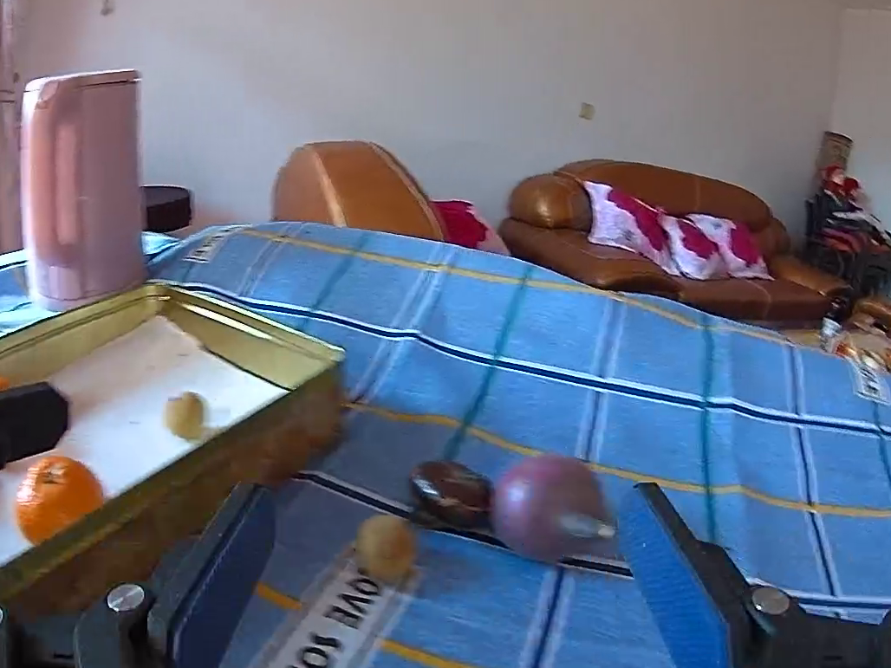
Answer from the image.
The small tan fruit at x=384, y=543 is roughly 0.027 m across.
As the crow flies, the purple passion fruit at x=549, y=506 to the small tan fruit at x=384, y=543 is 0.070 m.
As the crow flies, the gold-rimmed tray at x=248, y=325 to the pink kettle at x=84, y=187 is 0.240 m.
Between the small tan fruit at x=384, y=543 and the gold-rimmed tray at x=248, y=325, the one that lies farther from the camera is the gold-rimmed tray.
